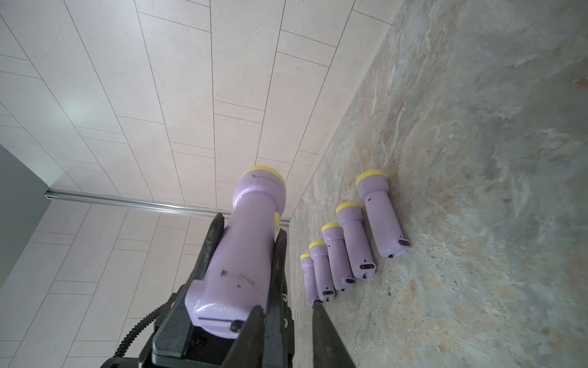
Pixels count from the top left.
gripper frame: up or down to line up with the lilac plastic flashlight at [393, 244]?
down

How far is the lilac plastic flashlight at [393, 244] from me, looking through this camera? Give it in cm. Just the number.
27.7

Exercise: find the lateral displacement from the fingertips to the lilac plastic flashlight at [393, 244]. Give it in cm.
14.4 right

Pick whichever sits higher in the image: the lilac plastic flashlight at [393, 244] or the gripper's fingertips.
the lilac plastic flashlight at [393, 244]

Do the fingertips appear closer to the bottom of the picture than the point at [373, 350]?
no

